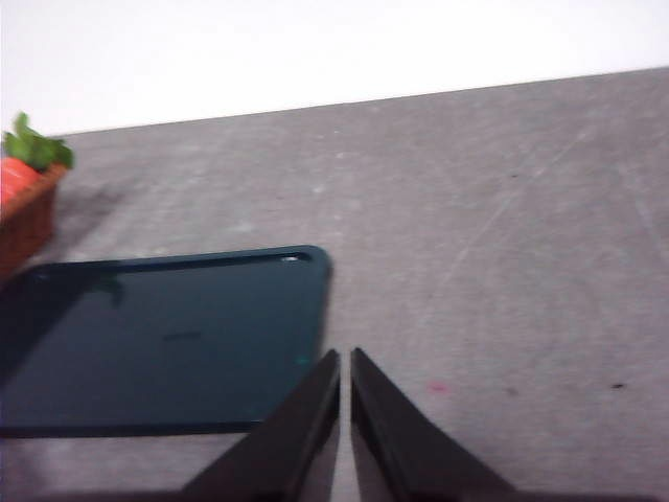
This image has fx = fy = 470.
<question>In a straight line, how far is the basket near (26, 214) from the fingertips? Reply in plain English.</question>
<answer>About 15.3 in straight-line.</answer>
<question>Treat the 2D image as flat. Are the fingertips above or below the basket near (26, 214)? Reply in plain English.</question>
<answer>The fingertips appear below the basket near (26, 214) in the 2D image.</answer>
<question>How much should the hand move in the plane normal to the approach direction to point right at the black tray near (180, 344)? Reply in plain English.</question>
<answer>The sideways and vertical offset from the gripper's axis to the black tray near (180, 344) is 4.1 in left and 3.7 in down.</answer>
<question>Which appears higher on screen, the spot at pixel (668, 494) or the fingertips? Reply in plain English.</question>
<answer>The fingertips are higher in the photo.</answer>
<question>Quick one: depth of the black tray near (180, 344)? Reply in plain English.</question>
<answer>The black tray near (180, 344) sits about 11.9 in away.</answer>
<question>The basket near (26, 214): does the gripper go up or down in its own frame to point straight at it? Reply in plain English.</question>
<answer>For pointing at the basket near (26, 214), the required vertical shift in the gripper frame is down.</answer>
